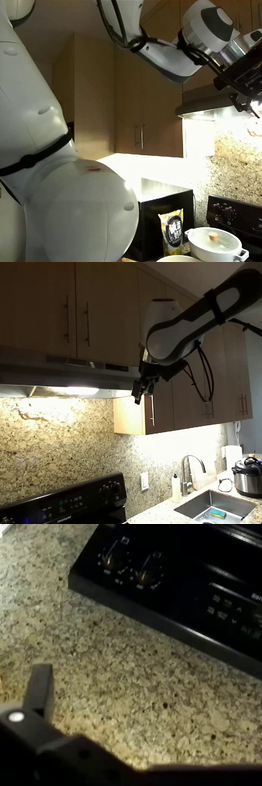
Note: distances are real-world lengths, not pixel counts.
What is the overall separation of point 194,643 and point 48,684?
675mm

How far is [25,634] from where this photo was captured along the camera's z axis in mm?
767

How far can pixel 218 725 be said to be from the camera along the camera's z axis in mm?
757

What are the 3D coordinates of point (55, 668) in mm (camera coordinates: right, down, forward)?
(-143, 26, 746)

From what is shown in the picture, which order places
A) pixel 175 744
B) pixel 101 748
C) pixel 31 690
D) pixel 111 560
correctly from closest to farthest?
pixel 101 748 → pixel 31 690 → pixel 175 744 → pixel 111 560

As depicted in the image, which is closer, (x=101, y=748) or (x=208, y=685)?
(x=101, y=748)

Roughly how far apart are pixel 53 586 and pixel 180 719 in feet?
1.24

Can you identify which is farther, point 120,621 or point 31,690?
point 120,621

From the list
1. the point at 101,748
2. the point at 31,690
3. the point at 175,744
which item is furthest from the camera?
the point at 175,744

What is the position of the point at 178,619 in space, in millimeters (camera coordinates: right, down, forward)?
(89, -68, 776)

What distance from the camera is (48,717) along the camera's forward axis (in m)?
0.13

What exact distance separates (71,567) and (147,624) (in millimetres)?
193

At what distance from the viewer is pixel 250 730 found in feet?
2.51

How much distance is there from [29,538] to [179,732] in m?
0.54

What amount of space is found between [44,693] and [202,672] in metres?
0.69

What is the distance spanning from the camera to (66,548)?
0.90m

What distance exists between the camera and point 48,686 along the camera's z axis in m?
0.14

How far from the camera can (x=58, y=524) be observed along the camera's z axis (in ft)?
3.05

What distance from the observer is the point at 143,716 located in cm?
73.4

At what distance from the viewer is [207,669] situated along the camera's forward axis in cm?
80.9

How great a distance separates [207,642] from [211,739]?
0.592ft

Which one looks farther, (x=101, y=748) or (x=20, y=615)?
(x=20, y=615)

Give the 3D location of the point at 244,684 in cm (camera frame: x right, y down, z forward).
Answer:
(21.9, 5.7, 80.9)
